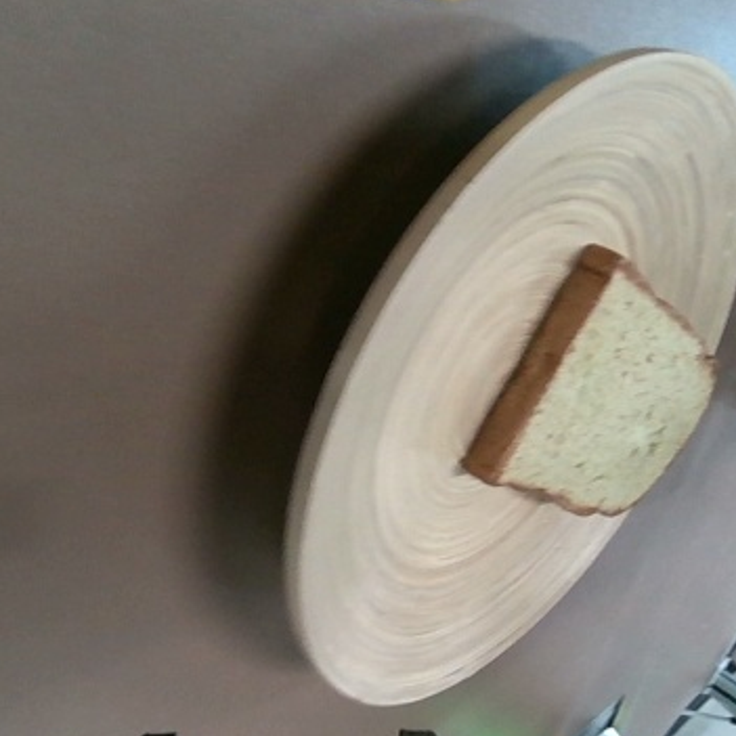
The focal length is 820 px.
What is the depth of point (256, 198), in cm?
24.1
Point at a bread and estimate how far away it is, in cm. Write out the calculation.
Position in the image: (609, 391)
Edges: (547, 497), (660, 301)
Apparent size = sqrt((660 - 547)^2 + (497 - 301)^2) = 226 px
Physical size: about 9.9 cm
Depth = focal length * physical size / apparent size = 820 * 9.9 / 226 = 35.9 cm
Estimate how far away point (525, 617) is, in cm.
45.1
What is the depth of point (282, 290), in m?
0.266
